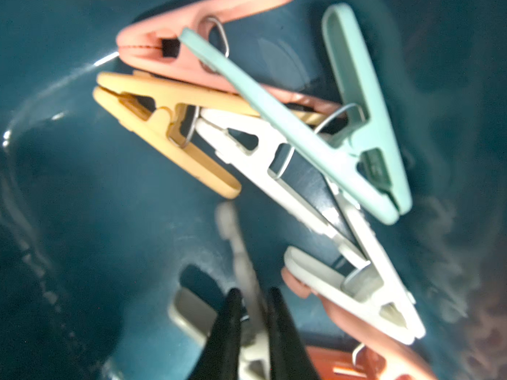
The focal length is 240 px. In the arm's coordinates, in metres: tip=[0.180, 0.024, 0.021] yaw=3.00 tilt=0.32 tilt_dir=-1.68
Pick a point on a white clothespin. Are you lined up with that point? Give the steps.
White clothespin: at (236, 241)
Where the gripper would land: (256, 305)
Gap right in the image ≈ -0.008 m
Gap up in the image ≈ 0.021 m
Image right, in the arm's axes = (cos(yaw), sin(yaw)) = (cos(3.00), sin(3.00)) = (-0.990, 0.141)
Image up, in the arm's axes = (-sin(yaw), cos(yaw)) = (-0.141, -0.990)
Move = gap right × image right + gap up × image up = -0.008 × (-0.990, 0.141) + 0.021 × (-0.141, -0.990) = (0.005, -0.022) m
New position = tip + move = (0.180, 0.024) + (0.005, -0.022) = (0.185, 0.002) m
Distance to move = √(0.005² + (-0.022)²) = 0.023 m
Lined up (within 0.02 m)? 0.023 ≥ 0.02, so no
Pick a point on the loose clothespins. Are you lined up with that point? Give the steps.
Loose clothespins: at (270, 158)
Where the gripper would land: (256, 305)
Gap right in the image ≈ 0.004 m
Gap up in the image ≈ 0.055 m
Image right, in the arm's axes = (cos(yaw), sin(yaw)) = (cos(3.00), sin(3.00)) = (-0.990, 0.141)
Image up, in the arm's axes = (-sin(yaw), cos(yaw)) = (-0.141, -0.990)
Move = gap right × image right + gap up × image up = 0.004 × (-0.990, 0.141) + 0.055 × (-0.141, -0.990) = (-0.012, -0.054) m
New position = tip + move = (0.180, 0.024) + (-0.012, -0.054) = (0.168, -0.030) m
Distance to move = √((-0.012)² + (-0.054)²) = 0.055 m
Lined up (within 0.02 m)? 0.055 ≥ 0.02, so no
